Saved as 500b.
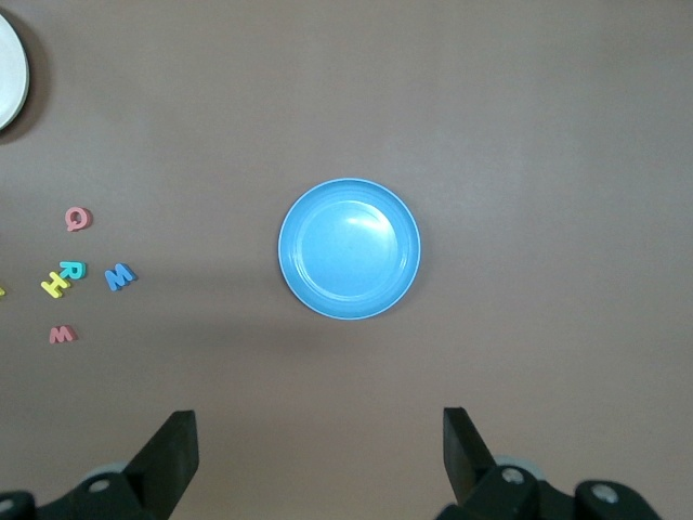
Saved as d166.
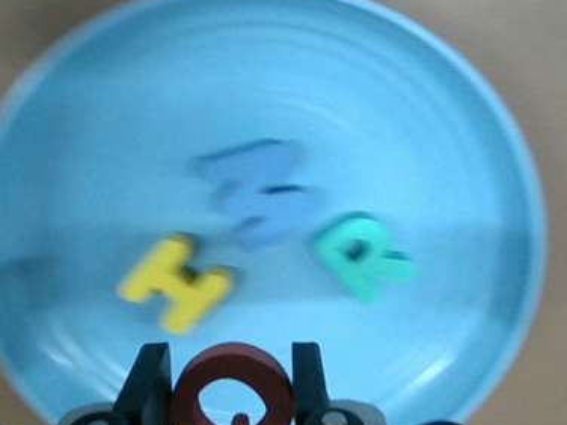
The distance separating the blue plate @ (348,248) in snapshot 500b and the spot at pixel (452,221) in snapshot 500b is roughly 15.3 cm.
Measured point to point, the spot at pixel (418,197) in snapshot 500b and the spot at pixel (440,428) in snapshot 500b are 34.3 cm apart.
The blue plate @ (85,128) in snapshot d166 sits 19.8 cm from the camera.
